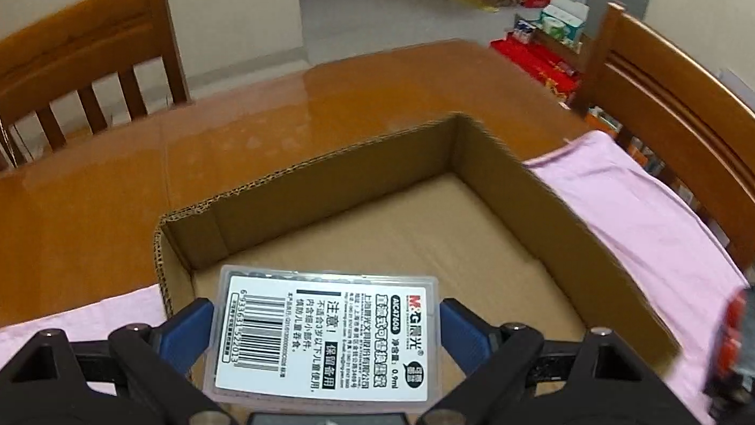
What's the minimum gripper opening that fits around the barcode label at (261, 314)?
1.8 cm.
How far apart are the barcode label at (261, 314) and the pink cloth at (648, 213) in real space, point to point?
40.7 cm.
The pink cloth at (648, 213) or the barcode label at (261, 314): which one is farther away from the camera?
The pink cloth.
